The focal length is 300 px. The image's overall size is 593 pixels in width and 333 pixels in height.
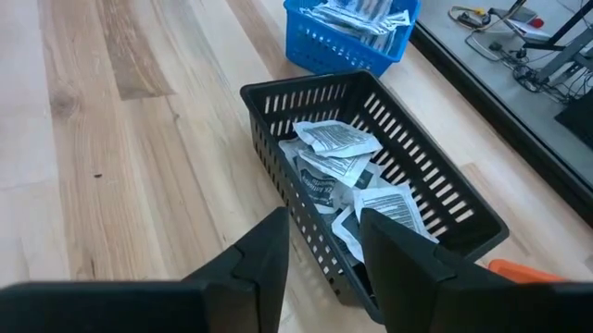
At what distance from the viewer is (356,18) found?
0.302m

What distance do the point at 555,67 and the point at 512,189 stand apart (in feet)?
10.281

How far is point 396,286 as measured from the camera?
0.252 ft

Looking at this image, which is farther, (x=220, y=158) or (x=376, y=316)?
(x=220, y=158)

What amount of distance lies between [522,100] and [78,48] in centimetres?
279.0

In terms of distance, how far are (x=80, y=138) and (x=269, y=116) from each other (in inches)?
4.99

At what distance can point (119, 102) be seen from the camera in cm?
22.4

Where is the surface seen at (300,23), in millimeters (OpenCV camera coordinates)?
(3, -128, 266)

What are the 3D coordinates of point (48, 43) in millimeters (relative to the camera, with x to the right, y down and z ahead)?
(-200, -99, 240)

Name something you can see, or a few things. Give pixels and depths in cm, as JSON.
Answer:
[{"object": "black basket", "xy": [371, 195], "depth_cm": 20.6}]

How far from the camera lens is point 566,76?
2565mm

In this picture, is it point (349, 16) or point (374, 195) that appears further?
point (349, 16)

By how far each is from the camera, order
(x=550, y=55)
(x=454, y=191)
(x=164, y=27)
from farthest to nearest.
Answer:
(x=550, y=55), (x=164, y=27), (x=454, y=191)

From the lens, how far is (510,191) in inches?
10.94

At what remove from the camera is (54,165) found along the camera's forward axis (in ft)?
0.604

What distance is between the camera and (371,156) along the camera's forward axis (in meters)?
0.223

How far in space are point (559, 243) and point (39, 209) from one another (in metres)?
0.380

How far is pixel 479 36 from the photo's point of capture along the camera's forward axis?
2.788 metres
